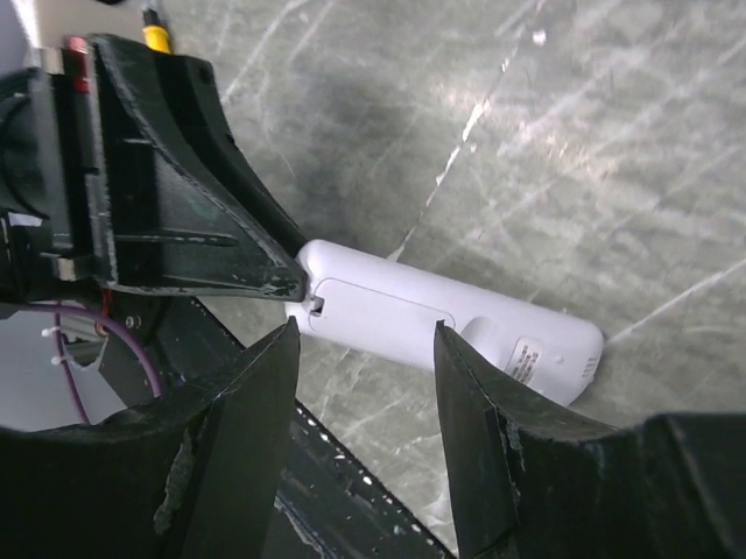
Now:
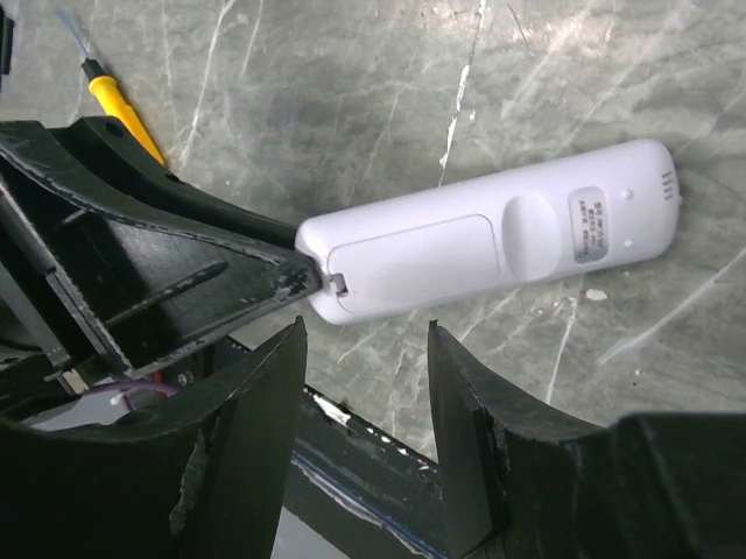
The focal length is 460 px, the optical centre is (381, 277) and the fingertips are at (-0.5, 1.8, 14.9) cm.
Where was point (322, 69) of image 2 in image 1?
[359, 77]
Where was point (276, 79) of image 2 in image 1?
[317, 75]
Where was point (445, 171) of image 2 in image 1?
[438, 187]
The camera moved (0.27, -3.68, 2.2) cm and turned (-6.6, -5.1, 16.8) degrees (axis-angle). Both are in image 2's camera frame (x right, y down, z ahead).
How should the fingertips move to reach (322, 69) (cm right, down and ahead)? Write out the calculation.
In image 1: (359, 77)
Lens distortion: small
With the camera's turn undone = (359, 77) rotated by (6.6, 5.1, -16.8) degrees = (331, 23)
Disparity in y = 23 - 69 = -46 px
Pixels from centre = 23 - 277 = -254 px
Depth = (focal length * move down - pixels from centre * move ahead) / disparity = (460 * (-3.68) - (-254) * 2.2) / (-46) = (-1692.8 - (-558.8)) / (-46) = -1134 / (-46) = 24.7 cm
Right of the camera = (x - centre x) * depth / focal length = (322 - 381) * 24.7 / 460 = -3.2 cm
Down from the camera = (y - centre y) * depth / focal length = (69 - 277) * 24.7 / 460 = -11.2 cm
Offset = (right, down, depth) - fingertips = (-3.2, -11.2, 24.7) - (-0.5, 1.8, 14.9) = (-2.7, -13.0, 9.8) cm
Would the fingertips close on that exact spot? no
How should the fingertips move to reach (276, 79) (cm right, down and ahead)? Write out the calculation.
In image 1: (317, 75)
Lens distortion: small
With the camera's turn undone = (317, 75) rotated by (6.6, 5.1, -16.8) degrees = (290, 35)
Disparity in y = 35 - 79 = -44 px
Pixels from centre = 35 - 277 = -242 px
Depth = (focal length * move down - pixels from centre * move ahead) / disparity = (460 * (-3.68) - (-242) * 2.2) / (-44) = (-1692.8 - (-532.4)) / (-44) = -1160.4 / (-44) = 26.4 cm
Right of the camera = (x - centre x) * depth / focal length = (276 - 381) * 26.4 / 460 = -6.0 cm
Down from the camera = (y - centre y) * depth / focal length = (79 - 277) * 26.4 / 460 = -11.4 cm
Offset = (right, down, depth) - fingertips = (-6.0, -11.4, 26.4) - (-0.5, 1.8, 14.9) = (-5.5, -13.2, 11.5) cm
Would the fingertips close on that exact spot? no
